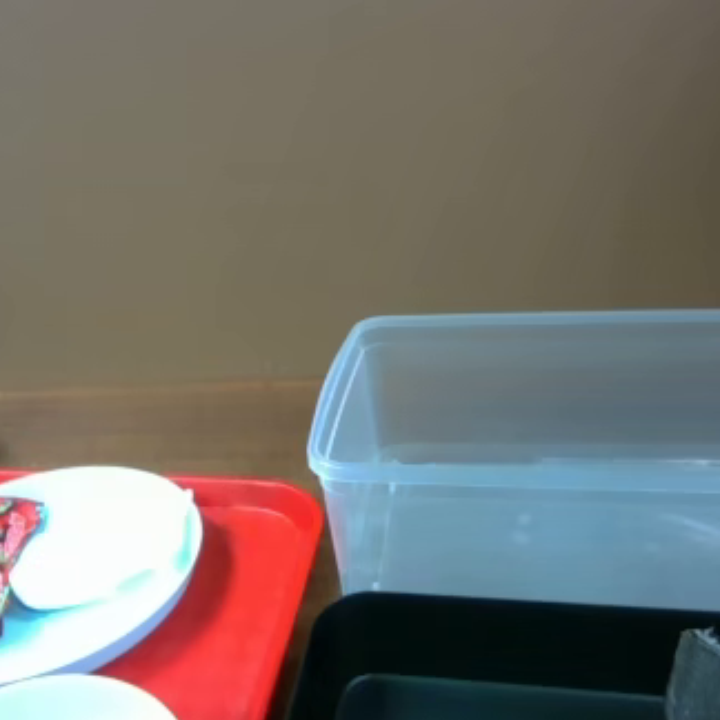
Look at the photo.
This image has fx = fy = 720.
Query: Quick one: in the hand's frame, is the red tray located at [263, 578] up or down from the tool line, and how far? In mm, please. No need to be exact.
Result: 182 mm down
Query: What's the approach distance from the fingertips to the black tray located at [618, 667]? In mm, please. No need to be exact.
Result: Roughly 157 mm
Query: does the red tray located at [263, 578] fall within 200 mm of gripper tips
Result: No
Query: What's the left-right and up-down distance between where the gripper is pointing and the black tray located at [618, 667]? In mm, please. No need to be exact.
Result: 124 mm to the right / 158 mm down
